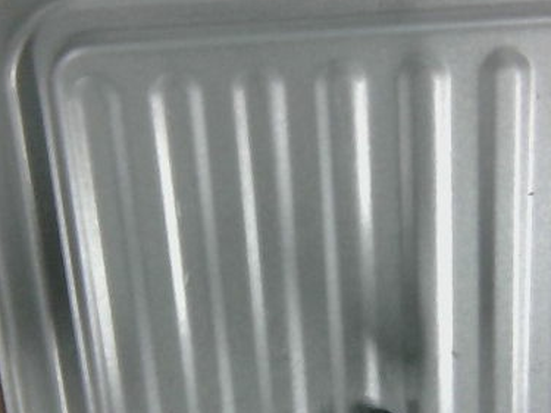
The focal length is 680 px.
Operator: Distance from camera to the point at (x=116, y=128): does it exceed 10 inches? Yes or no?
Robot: No.
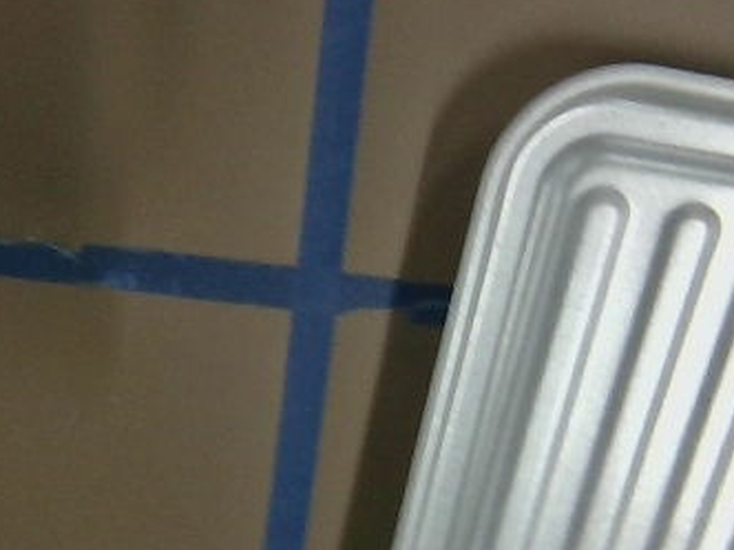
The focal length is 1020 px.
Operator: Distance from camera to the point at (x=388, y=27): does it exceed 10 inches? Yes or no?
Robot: No.
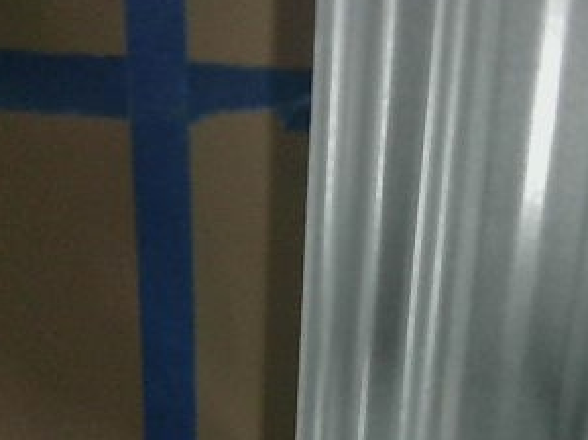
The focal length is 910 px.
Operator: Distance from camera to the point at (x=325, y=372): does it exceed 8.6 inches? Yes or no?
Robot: No.
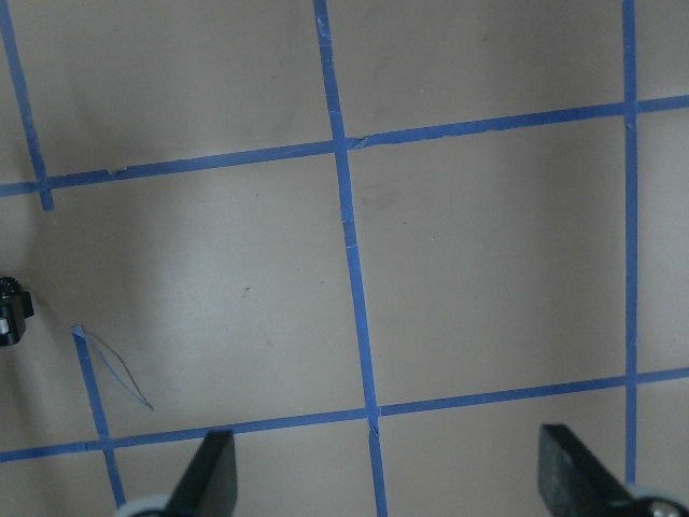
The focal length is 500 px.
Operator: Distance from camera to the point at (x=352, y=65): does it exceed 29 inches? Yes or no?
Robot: No.
